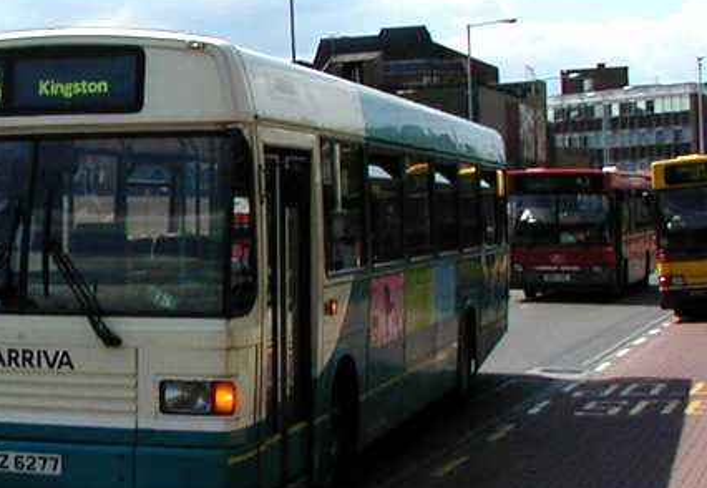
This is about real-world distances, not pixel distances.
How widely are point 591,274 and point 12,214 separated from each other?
2371 cm

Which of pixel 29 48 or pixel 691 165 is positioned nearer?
pixel 29 48

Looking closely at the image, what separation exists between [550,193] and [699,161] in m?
7.11

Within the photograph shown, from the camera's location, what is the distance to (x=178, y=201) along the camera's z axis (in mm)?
6739

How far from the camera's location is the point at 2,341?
22.4 feet

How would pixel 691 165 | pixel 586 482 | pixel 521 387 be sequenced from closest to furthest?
pixel 586 482, pixel 521 387, pixel 691 165

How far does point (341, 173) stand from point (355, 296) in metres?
0.85

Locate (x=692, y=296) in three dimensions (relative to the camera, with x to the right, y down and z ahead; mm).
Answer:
(5842, 901, 22895)

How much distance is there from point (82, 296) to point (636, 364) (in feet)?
39.0

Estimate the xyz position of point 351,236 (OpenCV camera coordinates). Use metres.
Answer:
(-0.02, -0.05, 8.87)

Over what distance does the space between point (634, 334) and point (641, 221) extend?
39.6ft

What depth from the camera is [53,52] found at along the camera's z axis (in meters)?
7.01

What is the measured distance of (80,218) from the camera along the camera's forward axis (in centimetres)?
683

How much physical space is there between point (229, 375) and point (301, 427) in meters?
1.27

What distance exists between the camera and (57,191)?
688cm

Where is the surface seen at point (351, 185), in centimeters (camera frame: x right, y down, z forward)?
(-2, -40, 890)

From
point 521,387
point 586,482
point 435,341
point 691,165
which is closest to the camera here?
point 586,482

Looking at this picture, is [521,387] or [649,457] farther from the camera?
[521,387]

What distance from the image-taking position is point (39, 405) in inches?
267

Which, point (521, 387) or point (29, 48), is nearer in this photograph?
point (29, 48)

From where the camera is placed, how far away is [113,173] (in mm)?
6810

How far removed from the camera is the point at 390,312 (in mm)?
9929

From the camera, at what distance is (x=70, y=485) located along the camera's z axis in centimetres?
669
